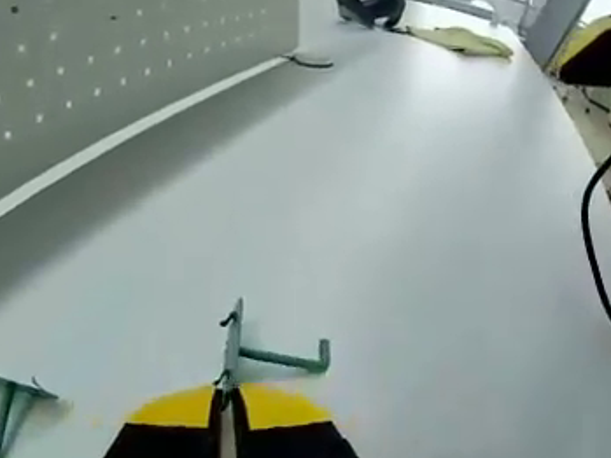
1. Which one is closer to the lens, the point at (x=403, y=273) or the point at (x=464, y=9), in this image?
The point at (x=403, y=273)
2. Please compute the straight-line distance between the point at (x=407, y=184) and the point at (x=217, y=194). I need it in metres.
0.128m
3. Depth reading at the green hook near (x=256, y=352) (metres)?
0.139m
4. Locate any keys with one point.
Keys not found
